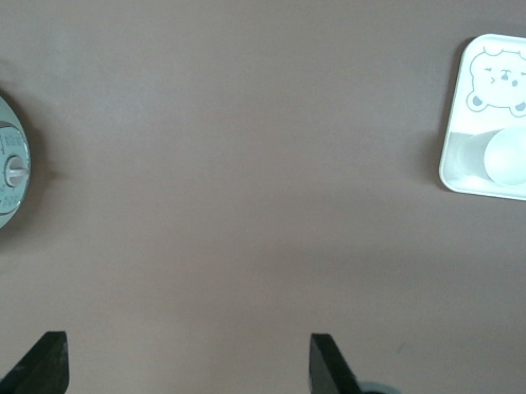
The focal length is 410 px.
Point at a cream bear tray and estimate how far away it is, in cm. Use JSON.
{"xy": [497, 143], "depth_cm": 50.5}
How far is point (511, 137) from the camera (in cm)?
50.6
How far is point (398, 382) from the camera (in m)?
0.64
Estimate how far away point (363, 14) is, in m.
0.57
